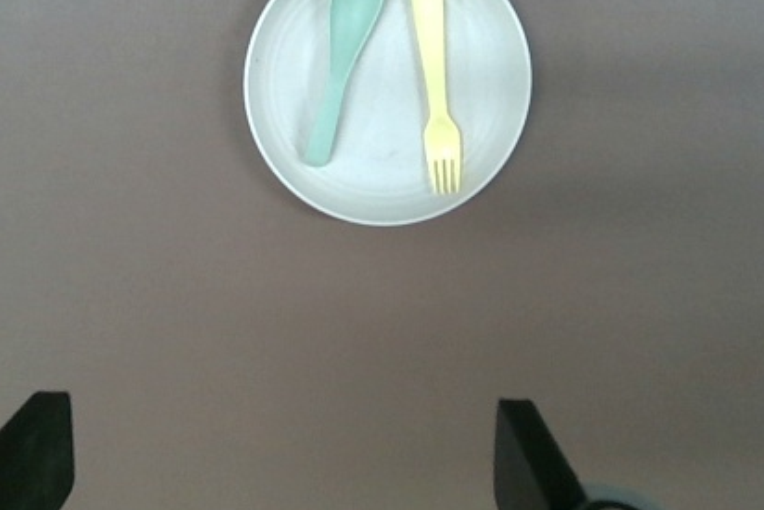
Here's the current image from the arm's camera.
- in-plane offset from the gripper's centerline to the speckled off-white plate at pixel (x=388, y=160): right by 0.05 meters, then up by 0.04 meters
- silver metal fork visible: no
- the grey-green spoon at pixel (x=342, y=58) left/right of gripper: right
- pale yellow fork pixel: (x=436, y=76)
